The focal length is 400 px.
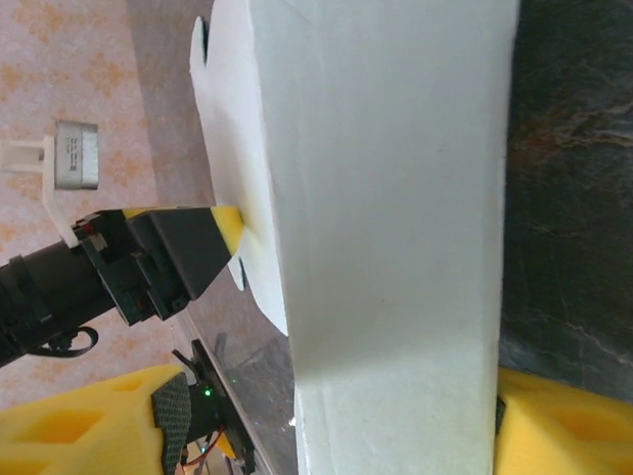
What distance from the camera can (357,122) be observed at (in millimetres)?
62

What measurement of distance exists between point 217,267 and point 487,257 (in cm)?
21.1

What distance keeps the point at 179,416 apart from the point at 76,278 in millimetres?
201

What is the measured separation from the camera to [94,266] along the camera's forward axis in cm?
24.0

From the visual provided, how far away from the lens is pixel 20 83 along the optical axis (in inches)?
20.38

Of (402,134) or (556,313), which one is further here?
(556,313)

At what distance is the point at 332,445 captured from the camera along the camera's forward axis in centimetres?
7.8

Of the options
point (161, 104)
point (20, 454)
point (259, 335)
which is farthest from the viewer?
point (161, 104)

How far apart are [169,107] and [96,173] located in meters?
0.184

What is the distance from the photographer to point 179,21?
319 millimetres

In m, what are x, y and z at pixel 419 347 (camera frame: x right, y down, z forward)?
(0.019, 0.020, 0.071)

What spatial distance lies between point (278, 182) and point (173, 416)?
57mm

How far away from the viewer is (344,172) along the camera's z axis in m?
0.064

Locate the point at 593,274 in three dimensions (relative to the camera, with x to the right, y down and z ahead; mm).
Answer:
(66, 9, 93)

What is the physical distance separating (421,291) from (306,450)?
40mm

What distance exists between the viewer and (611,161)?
0.085 metres

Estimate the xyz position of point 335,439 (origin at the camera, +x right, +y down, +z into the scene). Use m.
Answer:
(0.004, 0.039, 0.078)

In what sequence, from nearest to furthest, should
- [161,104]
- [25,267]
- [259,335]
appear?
[25,267] < [259,335] < [161,104]

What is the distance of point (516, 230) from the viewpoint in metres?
0.108

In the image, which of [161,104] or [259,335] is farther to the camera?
[161,104]

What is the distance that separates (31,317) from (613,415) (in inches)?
10.99

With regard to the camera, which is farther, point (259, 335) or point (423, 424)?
point (259, 335)

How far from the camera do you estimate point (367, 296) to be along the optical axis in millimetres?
69
